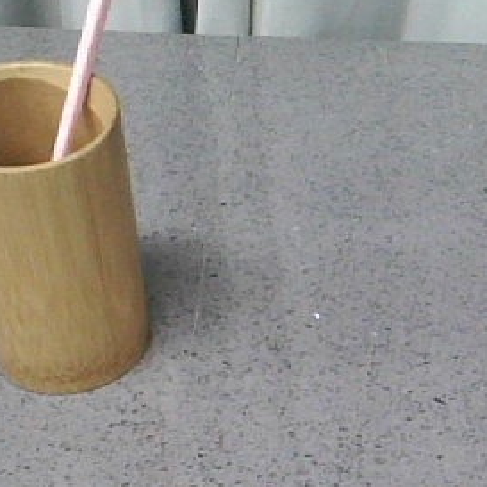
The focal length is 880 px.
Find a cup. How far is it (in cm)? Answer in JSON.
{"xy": [45, 232], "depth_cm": 34.1}
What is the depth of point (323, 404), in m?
0.415
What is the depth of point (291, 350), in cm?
43.9
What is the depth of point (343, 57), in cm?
64.4
